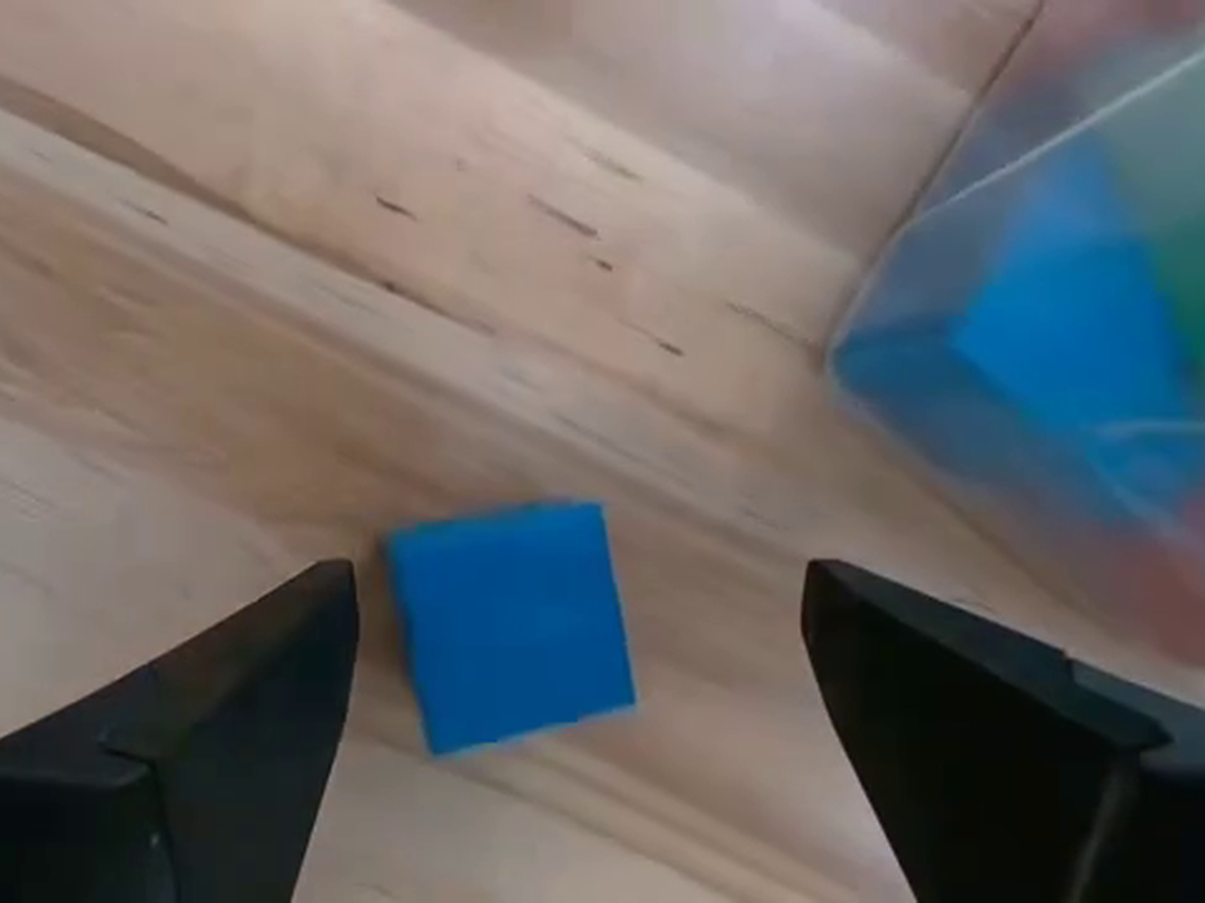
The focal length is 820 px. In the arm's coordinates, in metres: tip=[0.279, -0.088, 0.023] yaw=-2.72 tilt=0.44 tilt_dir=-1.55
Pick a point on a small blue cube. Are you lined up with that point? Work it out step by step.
Small blue cube: at (505, 573)
Spot straight below the gripper: (580, 585)
Error right in the picture ≈ -0.011 m
Error up in the picture ≈ 0.002 m
Picture right, in the arm's axes = (cos(yaw), sin(yaw)) = (cos(-2.72), sin(-2.72)) = (-0.912, -0.409)
Picture up, in the arm's axes = (-sin(yaw), cos(yaw)) = (0.409, -0.912)
Move = error right * picture right + error up * picture up = -0.011 * (-0.912, -0.409) + 0.002 * (0.409, -0.912) = (0.011, 0.003) m
Target = tip + move = (0.279, -0.088) + (0.011, 0.003) = (0.290, -0.085) m
Distance to move = sqrt(0.011^2 + 0.003^2) = 0.011 m
Lined up (within 0.02 m)? 0.011 < 0.02, so yes
